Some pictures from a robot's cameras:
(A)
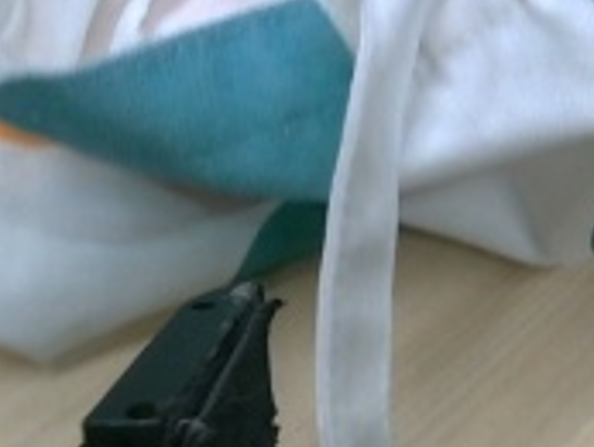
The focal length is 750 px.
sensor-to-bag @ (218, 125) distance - 15.3 centimetres
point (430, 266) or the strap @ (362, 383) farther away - point (430, 266)
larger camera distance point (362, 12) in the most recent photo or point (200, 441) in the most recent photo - point (362, 12) in the most recent photo
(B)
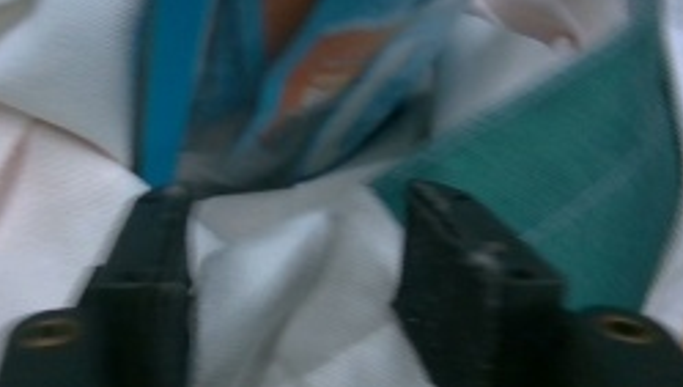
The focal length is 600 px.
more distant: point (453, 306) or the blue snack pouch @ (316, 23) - the blue snack pouch @ (316, 23)
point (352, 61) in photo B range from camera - 13.6 centimetres
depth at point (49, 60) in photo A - 19.0 centimetres
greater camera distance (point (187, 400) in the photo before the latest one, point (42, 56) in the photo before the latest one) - point (42, 56) in the photo before the latest one
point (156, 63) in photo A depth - 14.8 centimetres
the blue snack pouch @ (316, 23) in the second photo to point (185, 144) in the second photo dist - 4.4 centimetres
